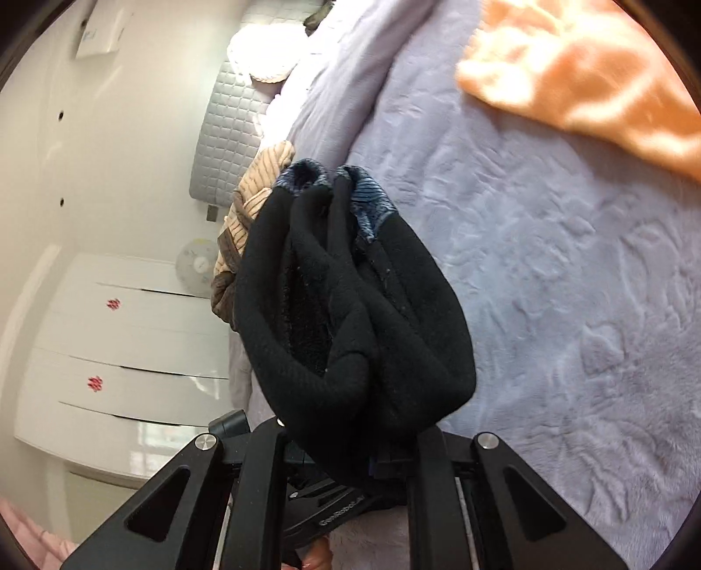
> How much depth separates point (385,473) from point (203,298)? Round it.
Around 204 centimetres
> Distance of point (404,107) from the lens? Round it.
Around 22 centimetres
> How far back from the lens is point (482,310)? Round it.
Around 14 centimetres
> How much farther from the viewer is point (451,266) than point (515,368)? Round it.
Around 5 centimetres
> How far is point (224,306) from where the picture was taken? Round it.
Around 68 centimetres
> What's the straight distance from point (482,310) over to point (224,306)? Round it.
Around 67 centimetres
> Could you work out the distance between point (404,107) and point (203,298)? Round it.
Around 229 centimetres
